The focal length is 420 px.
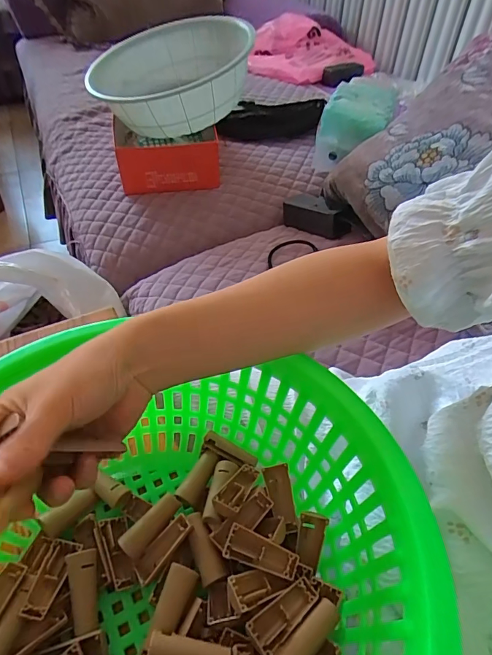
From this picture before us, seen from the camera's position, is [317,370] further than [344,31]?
No

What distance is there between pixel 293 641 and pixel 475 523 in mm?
138

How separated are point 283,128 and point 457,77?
395 millimetres

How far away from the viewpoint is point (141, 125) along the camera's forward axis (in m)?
0.783

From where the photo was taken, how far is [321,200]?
80.9 cm

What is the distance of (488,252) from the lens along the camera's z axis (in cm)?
24.8

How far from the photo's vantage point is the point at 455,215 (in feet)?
0.857

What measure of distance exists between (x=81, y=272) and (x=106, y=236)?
3.43 inches

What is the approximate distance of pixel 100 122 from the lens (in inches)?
41.05

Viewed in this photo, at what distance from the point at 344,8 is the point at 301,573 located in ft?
7.724

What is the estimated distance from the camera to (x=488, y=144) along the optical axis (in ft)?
1.925

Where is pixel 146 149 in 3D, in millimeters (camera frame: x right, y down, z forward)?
(-185, -329, 773)

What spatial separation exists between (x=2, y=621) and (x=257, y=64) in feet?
5.139

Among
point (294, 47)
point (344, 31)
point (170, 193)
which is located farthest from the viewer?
point (344, 31)

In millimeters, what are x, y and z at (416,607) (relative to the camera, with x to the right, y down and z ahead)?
(89, 146, 217)

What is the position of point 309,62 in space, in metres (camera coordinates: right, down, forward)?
(0.217, -0.913, 1.435)

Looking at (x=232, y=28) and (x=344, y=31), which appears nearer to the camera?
(x=232, y=28)

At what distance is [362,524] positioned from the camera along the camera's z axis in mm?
277

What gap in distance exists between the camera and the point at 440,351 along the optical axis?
0.429 meters

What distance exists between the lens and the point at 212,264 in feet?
2.331

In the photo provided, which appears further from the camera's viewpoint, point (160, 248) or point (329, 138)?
point (329, 138)

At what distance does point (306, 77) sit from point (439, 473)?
141.6cm

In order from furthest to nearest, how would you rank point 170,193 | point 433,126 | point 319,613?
point 170,193 → point 433,126 → point 319,613
